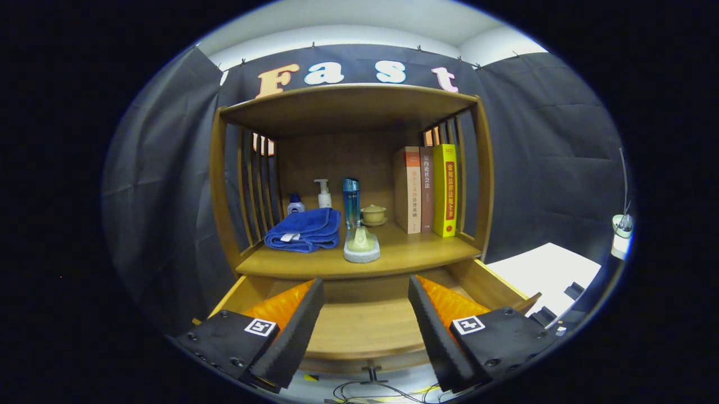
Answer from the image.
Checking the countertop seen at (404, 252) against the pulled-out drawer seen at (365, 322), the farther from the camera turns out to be the countertop.
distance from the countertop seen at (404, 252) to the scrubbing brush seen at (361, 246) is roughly 0.107 metres
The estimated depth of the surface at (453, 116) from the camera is 0.410 metres.
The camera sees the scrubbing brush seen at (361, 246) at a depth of 0.371 metres.
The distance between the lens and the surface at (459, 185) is 0.437 metres.
